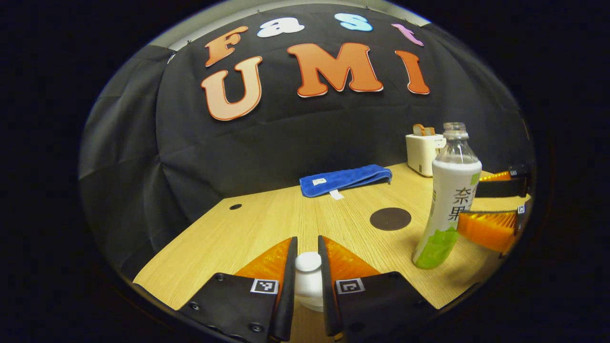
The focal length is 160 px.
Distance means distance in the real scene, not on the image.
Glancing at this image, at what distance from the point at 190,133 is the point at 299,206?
2.081 ft

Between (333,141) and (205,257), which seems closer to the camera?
(205,257)

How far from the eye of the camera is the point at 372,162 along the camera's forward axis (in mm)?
642

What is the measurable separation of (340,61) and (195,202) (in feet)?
3.34

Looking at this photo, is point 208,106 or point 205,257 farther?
point 208,106

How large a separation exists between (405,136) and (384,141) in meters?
0.12

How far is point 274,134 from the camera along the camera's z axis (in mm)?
596

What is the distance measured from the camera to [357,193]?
1.616 feet

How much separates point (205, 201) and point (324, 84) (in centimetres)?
83.9

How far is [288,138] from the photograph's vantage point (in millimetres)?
605

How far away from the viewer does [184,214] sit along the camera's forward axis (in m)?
0.60

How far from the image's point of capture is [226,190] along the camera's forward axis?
2.237ft

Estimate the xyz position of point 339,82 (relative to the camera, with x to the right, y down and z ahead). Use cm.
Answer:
(13.5, -42.1, 49.5)

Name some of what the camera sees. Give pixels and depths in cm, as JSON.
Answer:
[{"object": "teacup lid", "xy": [308, 262], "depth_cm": 10.1}]

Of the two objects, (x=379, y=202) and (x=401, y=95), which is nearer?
(x=379, y=202)

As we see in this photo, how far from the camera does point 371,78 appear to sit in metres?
0.47

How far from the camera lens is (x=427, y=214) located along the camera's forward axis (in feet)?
0.85

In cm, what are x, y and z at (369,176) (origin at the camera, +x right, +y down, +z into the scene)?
(23.0, 0.5, 52.2)
